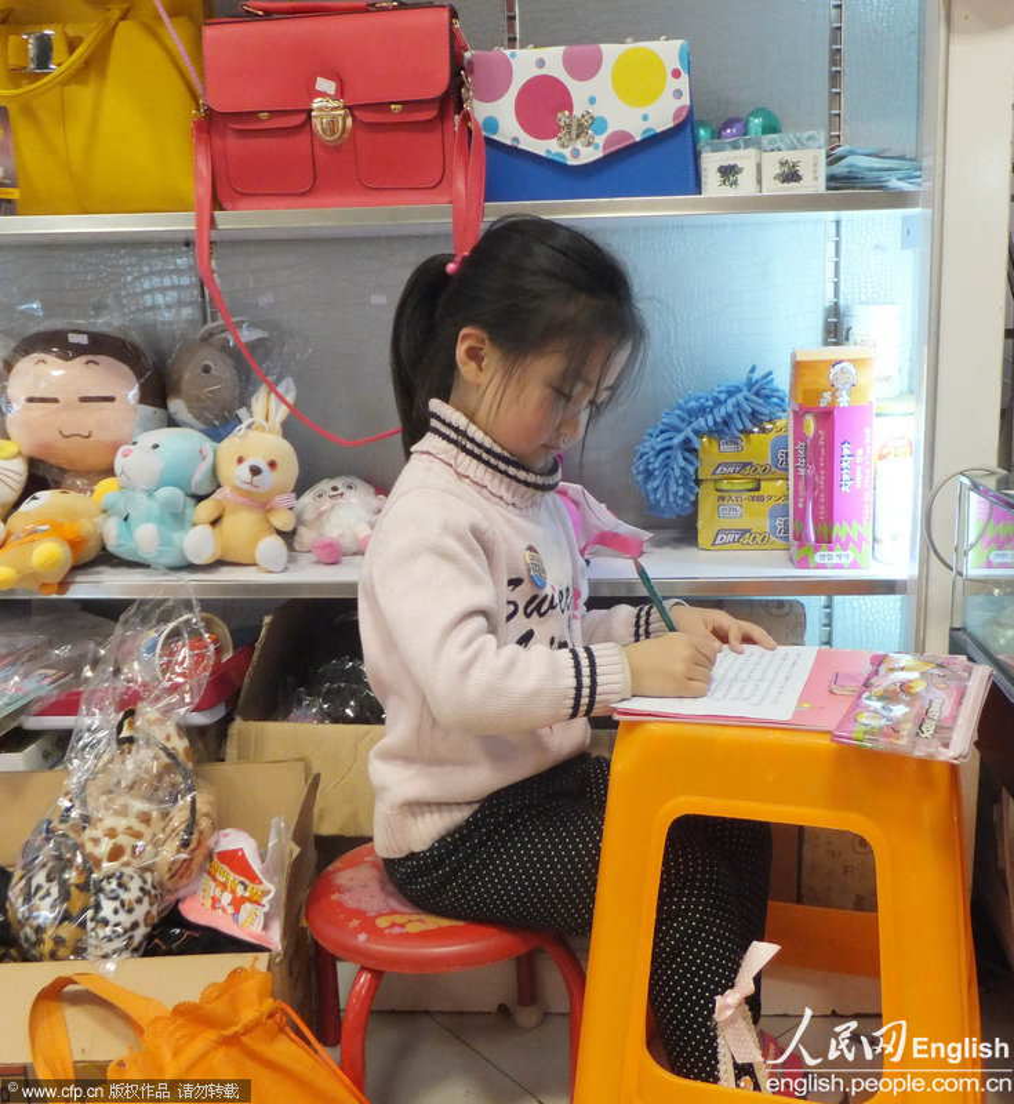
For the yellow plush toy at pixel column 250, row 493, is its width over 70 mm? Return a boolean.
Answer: true
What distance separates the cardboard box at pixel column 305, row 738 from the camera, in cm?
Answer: I'd say 196.8 cm.
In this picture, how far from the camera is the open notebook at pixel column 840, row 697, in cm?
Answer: Looks like 149.1 cm.
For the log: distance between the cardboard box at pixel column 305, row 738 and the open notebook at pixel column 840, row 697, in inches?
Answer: The distance is about 28.4 in.
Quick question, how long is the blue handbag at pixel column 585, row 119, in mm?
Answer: Around 249 mm, longest side.
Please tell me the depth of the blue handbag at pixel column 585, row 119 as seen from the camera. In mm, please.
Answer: Close to 1906 mm.
